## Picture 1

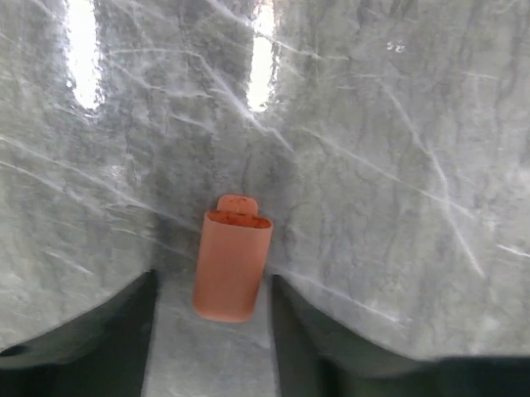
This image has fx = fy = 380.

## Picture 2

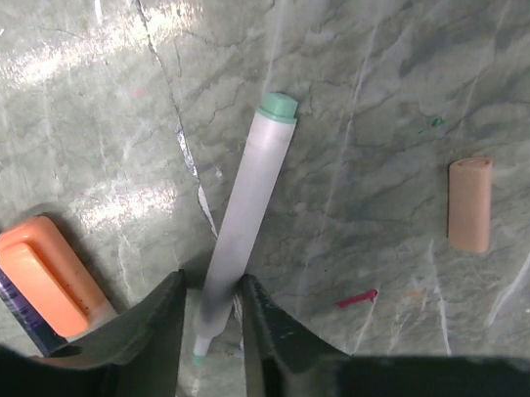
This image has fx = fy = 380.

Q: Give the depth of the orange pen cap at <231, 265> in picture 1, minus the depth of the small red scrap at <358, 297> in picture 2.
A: -22 millimeters
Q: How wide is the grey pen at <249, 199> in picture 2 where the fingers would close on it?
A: 13 millimeters
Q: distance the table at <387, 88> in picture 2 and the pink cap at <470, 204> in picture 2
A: 48 millimeters
